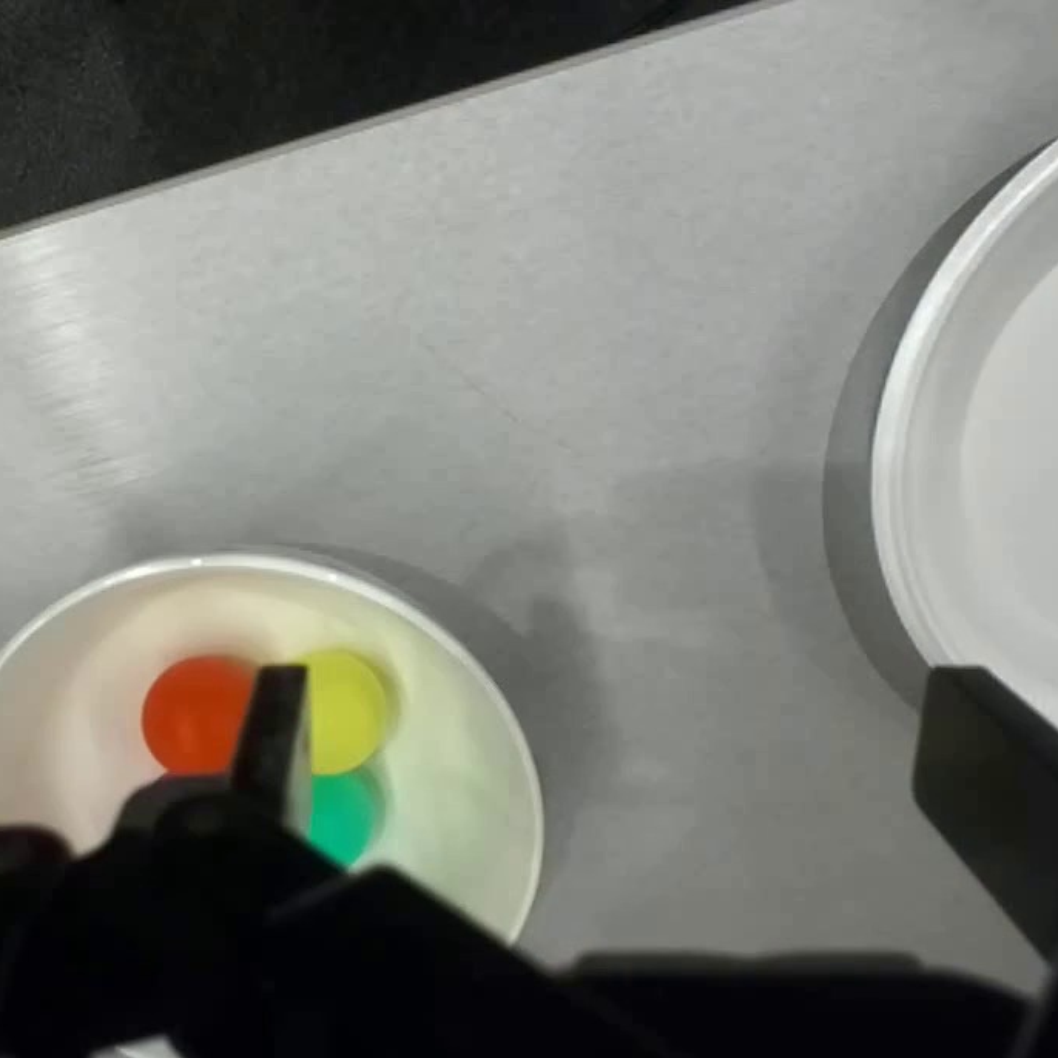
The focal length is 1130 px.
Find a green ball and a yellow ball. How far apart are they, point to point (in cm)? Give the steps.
Green ball: pixel (341, 791), depth ≈ 37.2 cm
Yellow ball: pixel (347, 688), depth ≈ 35.8 cm
Difference across the image ≈ 3.6 cm
Depth difference = 37.2 − 35.8 = 1.4 cm
Total distance = √(difference across the image² + depth difference²) = √(3.6² + 1.4²) = 3.9 cm
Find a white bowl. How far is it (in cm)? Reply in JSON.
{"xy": [47, 753], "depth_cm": 36.5}
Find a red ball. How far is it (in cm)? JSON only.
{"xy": [196, 699], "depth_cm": 36.2}
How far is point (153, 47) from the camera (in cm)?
101.6
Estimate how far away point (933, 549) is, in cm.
36.4
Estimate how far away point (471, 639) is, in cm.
39.2
